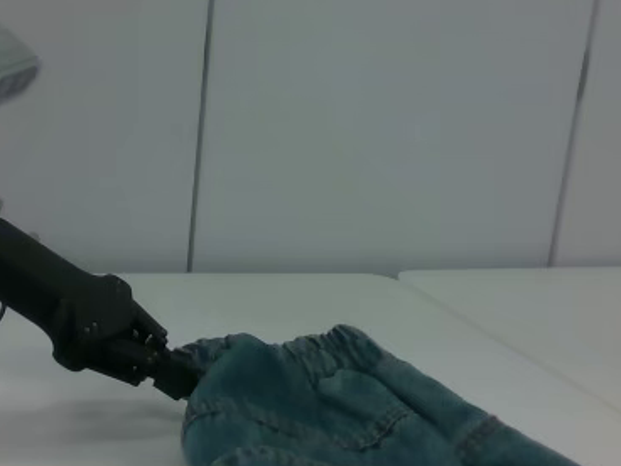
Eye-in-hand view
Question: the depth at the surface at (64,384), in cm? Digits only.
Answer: 63.0

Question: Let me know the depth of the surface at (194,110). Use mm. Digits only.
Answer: 846

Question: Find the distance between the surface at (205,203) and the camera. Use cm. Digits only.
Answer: 88.1

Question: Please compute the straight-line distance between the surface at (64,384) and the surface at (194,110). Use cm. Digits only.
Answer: 29.7

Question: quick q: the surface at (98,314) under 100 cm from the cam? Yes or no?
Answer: yes

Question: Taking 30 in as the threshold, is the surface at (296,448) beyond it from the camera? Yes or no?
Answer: no

